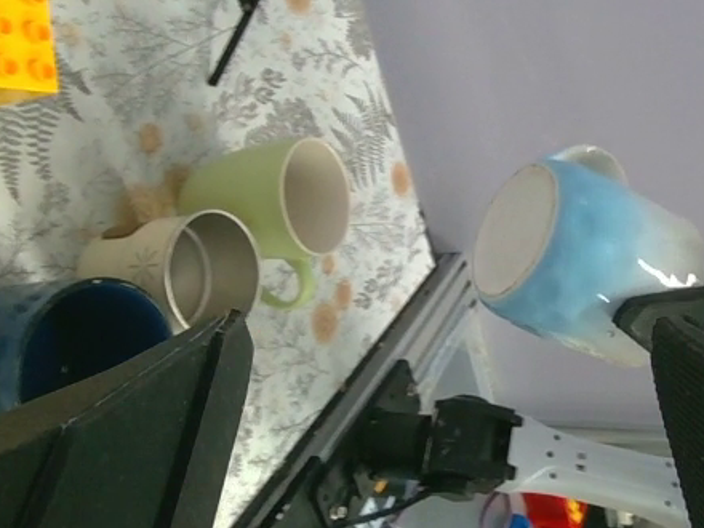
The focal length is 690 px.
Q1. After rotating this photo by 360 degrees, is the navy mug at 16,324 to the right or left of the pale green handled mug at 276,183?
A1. Left

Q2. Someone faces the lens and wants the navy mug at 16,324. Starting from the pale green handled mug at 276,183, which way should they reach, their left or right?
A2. Right

